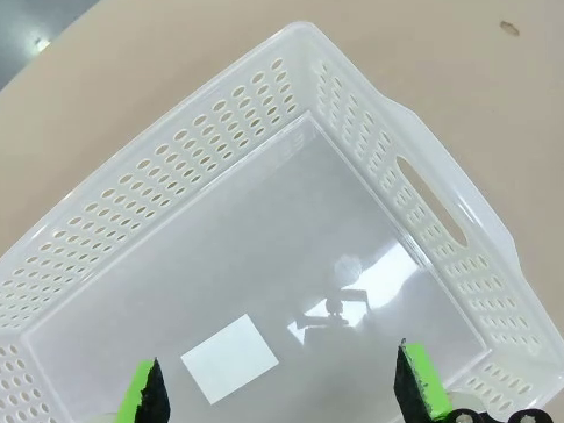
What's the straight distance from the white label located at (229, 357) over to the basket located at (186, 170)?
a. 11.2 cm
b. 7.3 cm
a
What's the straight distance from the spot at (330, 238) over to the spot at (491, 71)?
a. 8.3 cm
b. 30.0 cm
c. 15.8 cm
c
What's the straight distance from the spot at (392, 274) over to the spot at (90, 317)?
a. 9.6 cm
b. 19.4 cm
b
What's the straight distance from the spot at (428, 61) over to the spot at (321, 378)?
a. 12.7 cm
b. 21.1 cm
b
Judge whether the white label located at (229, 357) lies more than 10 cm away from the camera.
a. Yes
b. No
a
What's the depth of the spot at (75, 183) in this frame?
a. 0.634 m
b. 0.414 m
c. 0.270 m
c
